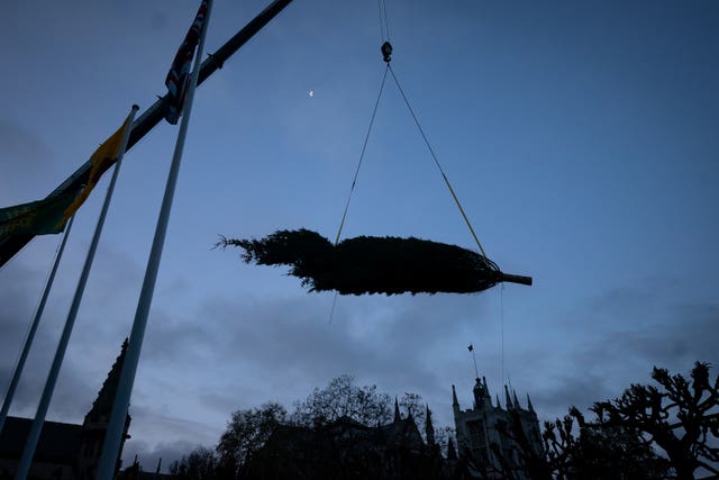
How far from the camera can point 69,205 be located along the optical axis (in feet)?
53.4

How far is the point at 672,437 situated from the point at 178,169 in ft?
38.8

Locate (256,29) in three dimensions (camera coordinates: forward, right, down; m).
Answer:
(17.97, -4.60, -9.41)

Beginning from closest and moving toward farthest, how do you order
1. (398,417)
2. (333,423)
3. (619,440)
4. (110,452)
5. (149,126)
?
(110,452) → (149,126) → (619,440) → (333,423) → (398,417)

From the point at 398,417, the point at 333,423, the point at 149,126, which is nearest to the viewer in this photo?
the point at 149,126

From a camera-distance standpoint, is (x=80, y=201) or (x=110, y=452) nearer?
(x=110, y=452)

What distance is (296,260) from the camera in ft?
27.4

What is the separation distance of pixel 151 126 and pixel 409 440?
37279 millimetres

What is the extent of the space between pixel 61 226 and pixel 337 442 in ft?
108

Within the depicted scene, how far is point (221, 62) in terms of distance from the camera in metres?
17.8

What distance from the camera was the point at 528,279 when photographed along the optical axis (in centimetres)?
723

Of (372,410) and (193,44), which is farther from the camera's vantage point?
(372,410)

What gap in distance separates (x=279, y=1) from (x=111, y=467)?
61.5ft

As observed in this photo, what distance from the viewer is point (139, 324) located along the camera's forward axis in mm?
6344

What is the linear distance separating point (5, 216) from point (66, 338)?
19.8 ft

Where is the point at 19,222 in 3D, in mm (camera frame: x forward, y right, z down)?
(15383, -13028, -689)

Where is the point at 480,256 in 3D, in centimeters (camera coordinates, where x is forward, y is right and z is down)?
(736, 221, 31)

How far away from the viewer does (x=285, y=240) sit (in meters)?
8.49

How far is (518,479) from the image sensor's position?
6.72 metres

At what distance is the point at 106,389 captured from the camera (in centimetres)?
4266

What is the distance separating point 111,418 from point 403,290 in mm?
4955

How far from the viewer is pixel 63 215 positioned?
16.1 meters

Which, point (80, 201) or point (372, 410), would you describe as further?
point (372, 410)
